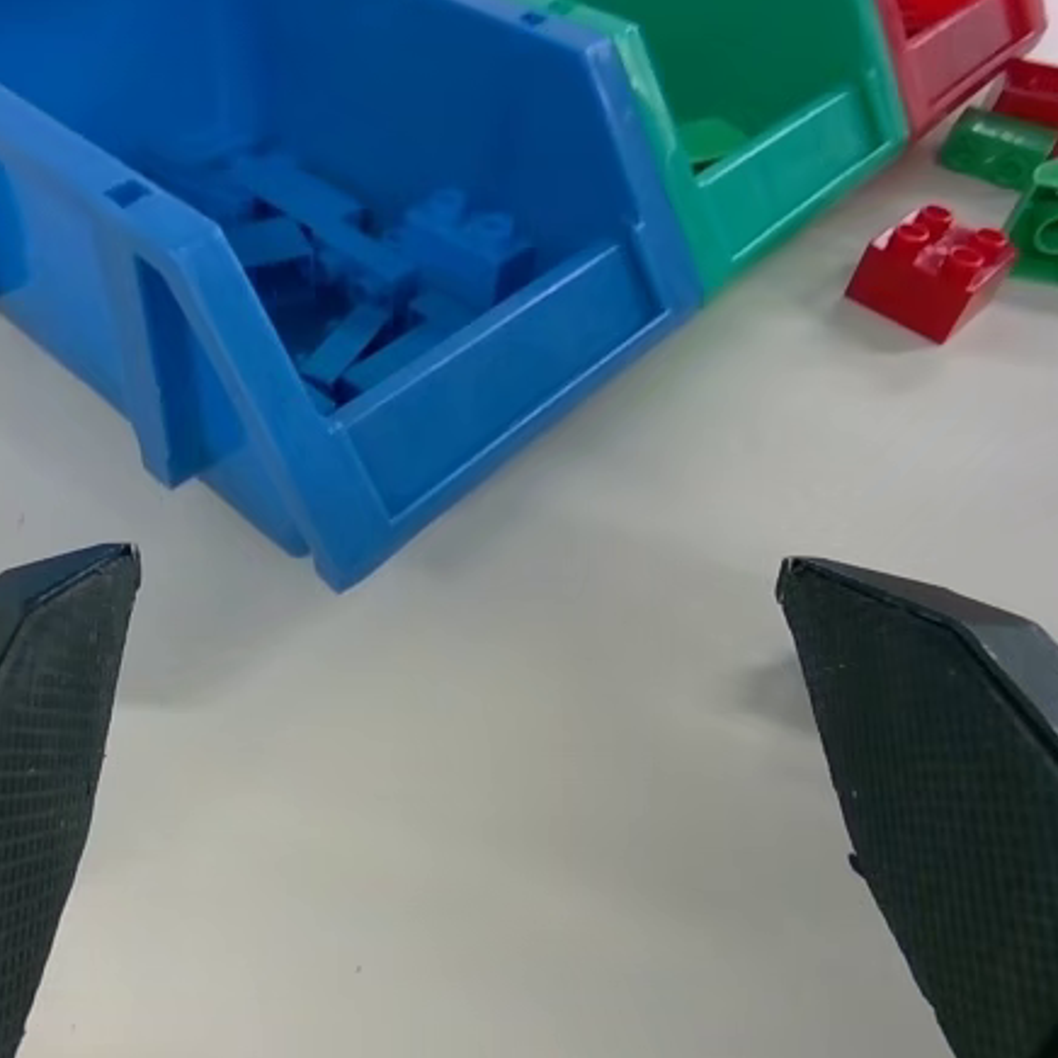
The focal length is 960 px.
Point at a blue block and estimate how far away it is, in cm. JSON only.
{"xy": [471, 253], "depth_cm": 23.4}
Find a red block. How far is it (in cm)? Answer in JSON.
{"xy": [930, 275], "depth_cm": 27.0}
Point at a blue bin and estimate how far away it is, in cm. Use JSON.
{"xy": [105, 192], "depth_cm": 17.3}
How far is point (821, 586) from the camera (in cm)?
9.6
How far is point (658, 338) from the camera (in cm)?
22.0
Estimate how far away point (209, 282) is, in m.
0.162
